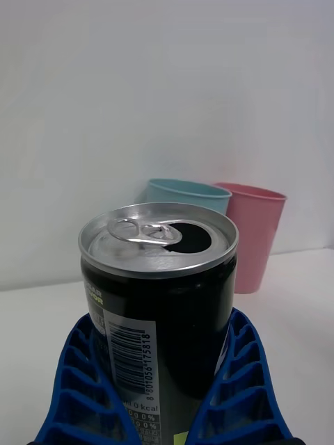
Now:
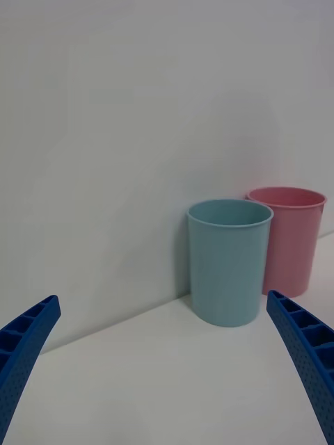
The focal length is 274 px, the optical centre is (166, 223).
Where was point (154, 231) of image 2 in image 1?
[112, 194]
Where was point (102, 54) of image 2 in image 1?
out of view
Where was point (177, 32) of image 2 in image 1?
[169, 2]
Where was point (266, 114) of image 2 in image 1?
[245, 110]
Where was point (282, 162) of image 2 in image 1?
[254, 163]
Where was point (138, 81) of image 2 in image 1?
[123, 36]
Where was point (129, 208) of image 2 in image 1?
[90, 162]
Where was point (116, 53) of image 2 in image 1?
[105, 2]
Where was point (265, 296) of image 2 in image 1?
hidden
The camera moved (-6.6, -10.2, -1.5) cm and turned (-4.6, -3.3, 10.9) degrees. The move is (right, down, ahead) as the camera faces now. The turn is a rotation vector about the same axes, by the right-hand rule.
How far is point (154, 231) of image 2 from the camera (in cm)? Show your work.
Same point in image 1: (112, 194)
Lens distortion: small
Corrected for the turn = (112, 194) rotated by (4.6, 3.3, -10.9) degrees = (121, 181)
Parallax in y = 181 - 231 = -50 px
Pixels from centre = 181 - 223 = -42 px
Depth = (focal length * move down - pixels from centre * move ahead) / parallax = (274 * (-10.2) - (-42) * (-1.5)) / (-50) = (-2794.8 - 63) / (-50) = -2857.8 / (-50) = 57.2 cm
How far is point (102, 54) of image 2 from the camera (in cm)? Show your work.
Same point in image 1: out of view, so can't triangulate
Depth by eye ≈ 42.4 cm
